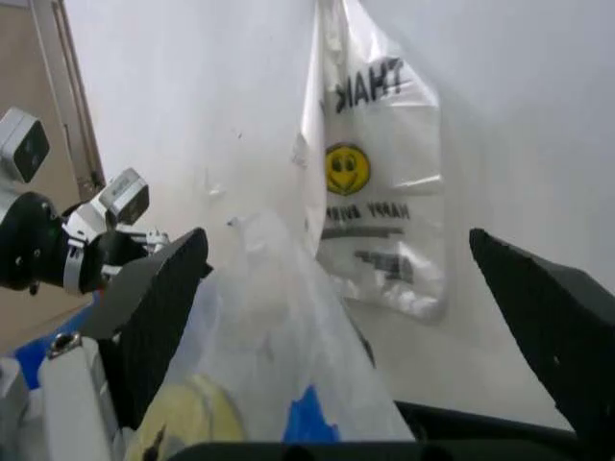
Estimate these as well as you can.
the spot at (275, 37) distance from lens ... 53.7 centimeters.
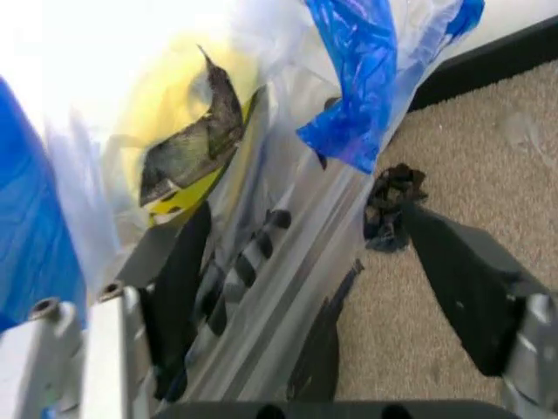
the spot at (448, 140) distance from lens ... 39.7 centimeters.
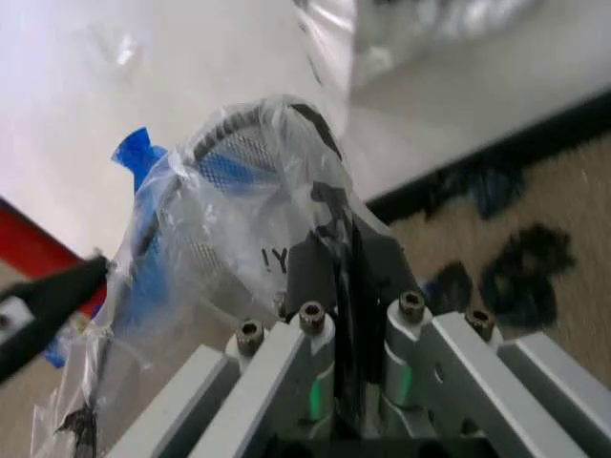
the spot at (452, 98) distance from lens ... 39.1 centimeters.
